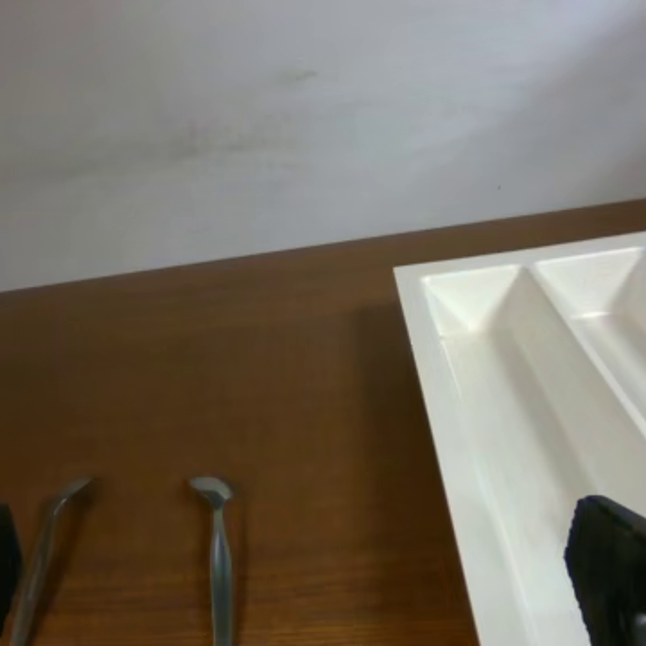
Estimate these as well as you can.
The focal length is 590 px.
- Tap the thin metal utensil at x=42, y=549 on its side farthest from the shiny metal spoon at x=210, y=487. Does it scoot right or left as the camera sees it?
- Right
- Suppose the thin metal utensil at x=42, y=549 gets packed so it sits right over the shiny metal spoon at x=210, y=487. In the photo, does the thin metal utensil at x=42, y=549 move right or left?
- Right
